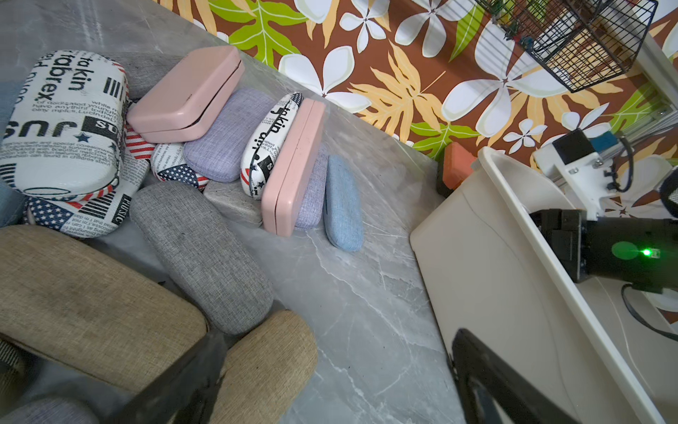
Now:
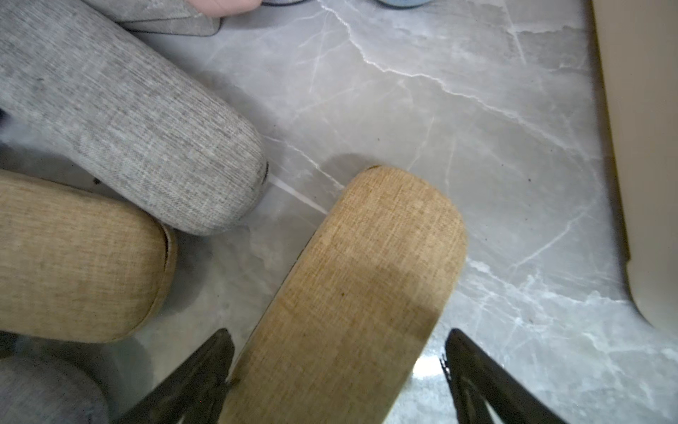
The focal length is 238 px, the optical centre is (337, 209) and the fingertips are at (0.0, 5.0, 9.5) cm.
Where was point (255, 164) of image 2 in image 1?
[270, 304]
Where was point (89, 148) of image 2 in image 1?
[196, 274]
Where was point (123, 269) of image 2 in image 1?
[189, 344]
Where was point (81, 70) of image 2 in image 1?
[205, 236]
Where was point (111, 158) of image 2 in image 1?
[206, 282]
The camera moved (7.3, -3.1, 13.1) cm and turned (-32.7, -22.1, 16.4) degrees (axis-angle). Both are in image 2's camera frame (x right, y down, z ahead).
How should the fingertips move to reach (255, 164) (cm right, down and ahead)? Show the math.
Match in image 1: (270, 304)
Lens distortion: small
Without the rotation = (270, 304) rotated by (32.7, 22.1, -16.4) degrees = (374, 163)
Shift in x = 374 - 255 = 119 px
Pixels from centre = 374 - 337 = 37 px
Depth = (focal length · move right - pixels from centre · move ahead) / shift = (238 · 7.3 - 37 · 13.1) / 119 = (1737.4 - 484.7) / 119 = 1252.7 / 119 = 10.5 cm
Right of the camera = (x - centre x) · depth / focal length = (255 - 337) · 10.5 / 238 = -3.6 cm
Down from the camera = (y - centre y) · depth / focal length = (164 - 209) · 10.5 / 238 = -2.0 cm
From the fingertips = (right, down, depth) - fingertips = (-3.6, -2.0, 10.5) - (0.0, 5.0, 9.5) = (-3.6, -7.0, 1.0) cm
If I closed now, would that point be between the fingertips? no
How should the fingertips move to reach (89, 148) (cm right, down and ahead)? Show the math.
Match in image 1: (196, 274)
Lens distortion: small
Without the rotation = (196, 274) rotated by (32.7, 22.1, -16.4) degrees = (305, 155)
Shift in x = 305 - 89 = 216 px
Pixels from centre = 305 - 337 = -32 px
Depth = (focal length · move right - pixels from centre · move ahead) / shift = (238 · 7.3 - (-32) · 13.1) / 216 = (1737.4 - (-419.2)) / 216 = 2156.6 / 216 = 10.0 cm
Right of the camera ≈ -10.5 cm
Down from the camera ≈ -2.4 cm
From the fingertips = (right, down, depth) - fingertips = (-10.5, -2.4, 10.0) - (0.0, 5.0, 9.5) = (-10.5, -7.4, 0.5) cm
If I closed now, would that point be between the fingertips? no
